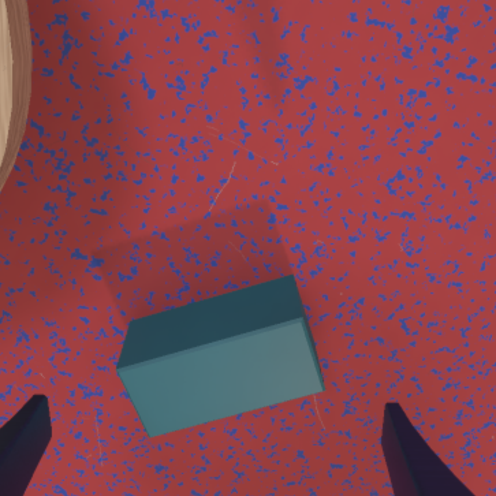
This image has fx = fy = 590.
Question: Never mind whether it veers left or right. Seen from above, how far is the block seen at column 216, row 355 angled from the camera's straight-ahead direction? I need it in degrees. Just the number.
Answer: 76

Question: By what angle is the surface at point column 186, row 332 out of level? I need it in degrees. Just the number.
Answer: 90

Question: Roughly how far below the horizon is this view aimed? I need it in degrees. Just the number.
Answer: 66

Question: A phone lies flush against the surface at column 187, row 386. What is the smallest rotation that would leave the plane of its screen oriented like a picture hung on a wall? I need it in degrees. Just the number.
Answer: 90

